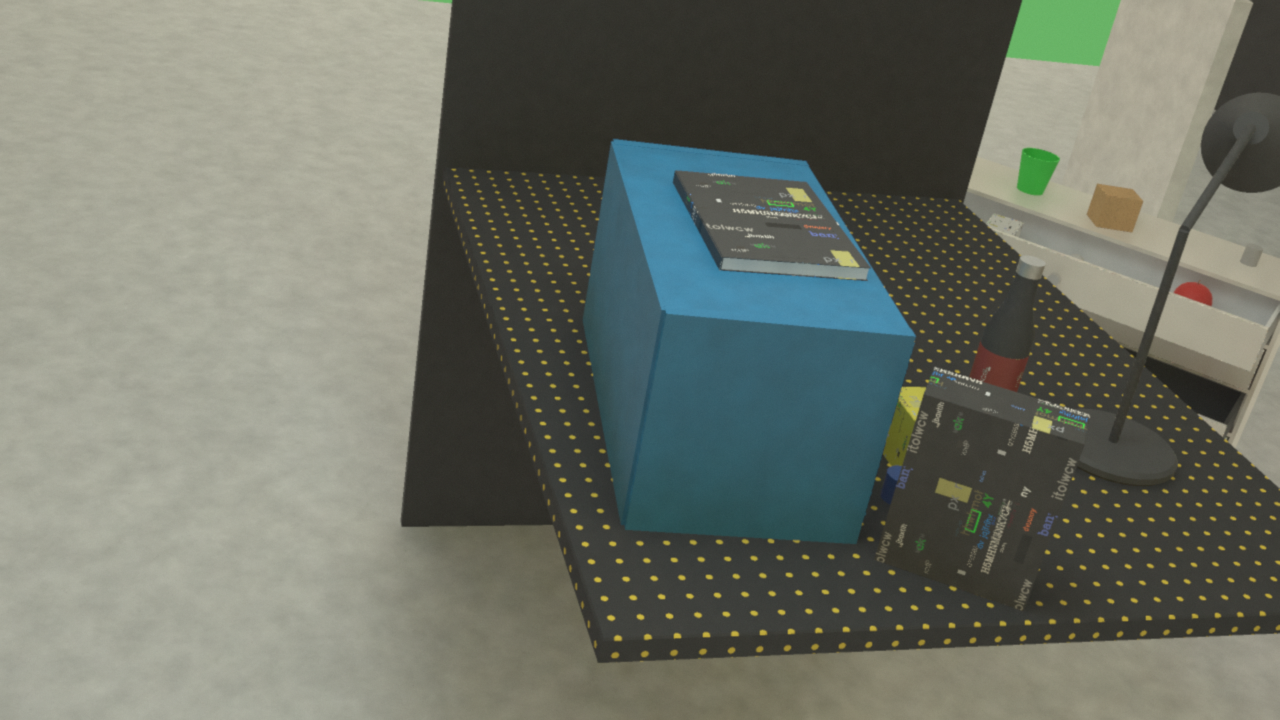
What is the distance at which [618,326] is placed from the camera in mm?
1543

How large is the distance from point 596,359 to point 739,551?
0.361m

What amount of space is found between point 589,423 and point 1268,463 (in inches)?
92.60

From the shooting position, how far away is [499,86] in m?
2.183

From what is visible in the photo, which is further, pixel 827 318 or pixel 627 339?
pixel 627 339

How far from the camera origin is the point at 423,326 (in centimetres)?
235.8

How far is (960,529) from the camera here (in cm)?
139.6

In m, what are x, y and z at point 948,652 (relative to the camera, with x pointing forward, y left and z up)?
(2.486, -0.553, -0.524)

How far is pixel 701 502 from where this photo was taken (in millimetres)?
1415

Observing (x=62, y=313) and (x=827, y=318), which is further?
(x=62, y=313)

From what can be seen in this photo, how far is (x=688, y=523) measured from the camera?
4.679ft

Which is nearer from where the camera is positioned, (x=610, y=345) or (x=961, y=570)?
(x=961, y=570)

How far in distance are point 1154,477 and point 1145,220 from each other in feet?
5.152

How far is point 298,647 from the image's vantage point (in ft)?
7.295

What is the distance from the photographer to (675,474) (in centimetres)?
139.5

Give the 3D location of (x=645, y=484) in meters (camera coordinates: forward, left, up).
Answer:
(1.396, -0.006, -0.125)

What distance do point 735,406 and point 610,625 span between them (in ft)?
0.812
